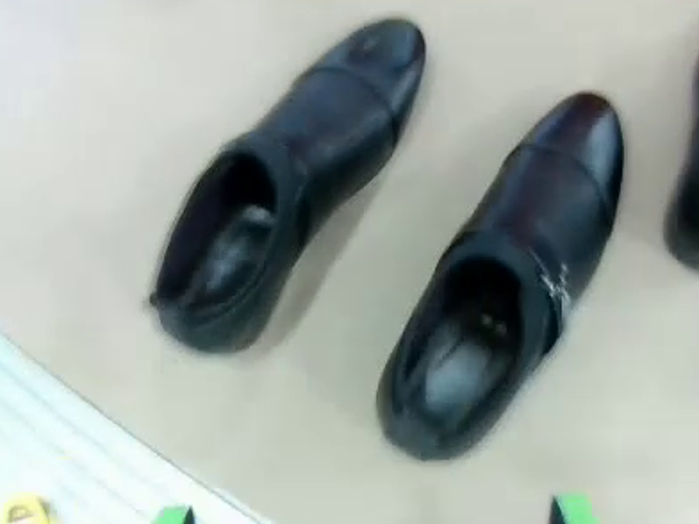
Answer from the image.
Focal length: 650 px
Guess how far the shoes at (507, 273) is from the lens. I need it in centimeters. 33.8
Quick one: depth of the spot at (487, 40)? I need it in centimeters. 46.1
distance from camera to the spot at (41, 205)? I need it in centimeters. 48.5
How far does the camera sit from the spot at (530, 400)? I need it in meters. 0.405
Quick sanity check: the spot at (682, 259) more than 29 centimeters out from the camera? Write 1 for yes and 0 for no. 1
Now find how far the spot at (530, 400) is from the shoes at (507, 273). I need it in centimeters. 11.3
